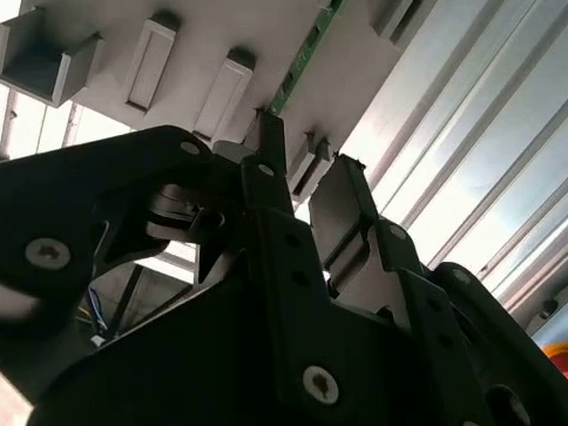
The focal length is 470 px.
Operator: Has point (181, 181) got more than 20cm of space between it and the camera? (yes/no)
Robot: No
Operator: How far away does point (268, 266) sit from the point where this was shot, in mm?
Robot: 84mm
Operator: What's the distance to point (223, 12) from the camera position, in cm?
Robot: 25.1cm
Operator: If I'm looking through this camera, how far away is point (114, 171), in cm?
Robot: 9.3cm
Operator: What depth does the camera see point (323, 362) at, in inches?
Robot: 2.8in
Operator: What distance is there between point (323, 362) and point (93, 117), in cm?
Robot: 27.6cm
